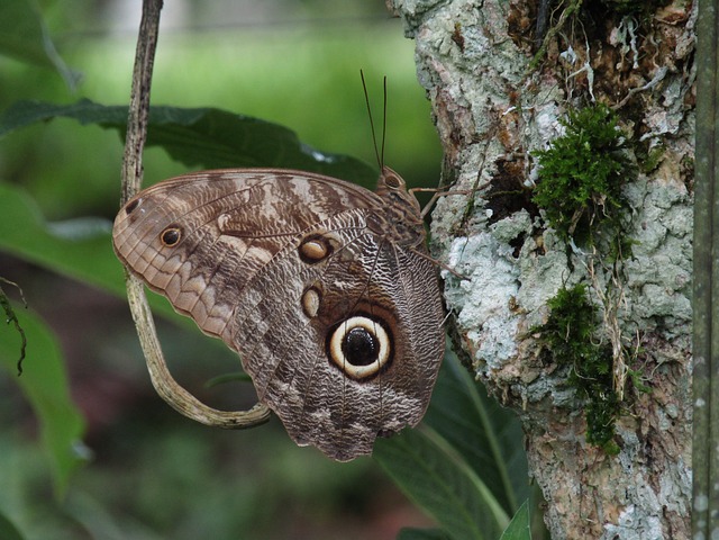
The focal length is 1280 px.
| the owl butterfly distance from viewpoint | 34.2 cm |
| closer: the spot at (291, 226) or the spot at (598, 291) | the spot at (598, 291) |
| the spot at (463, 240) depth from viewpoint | 30.2 cm |
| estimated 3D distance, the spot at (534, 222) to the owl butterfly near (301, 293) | 7.5 cm |
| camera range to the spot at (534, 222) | 29.4 cm |
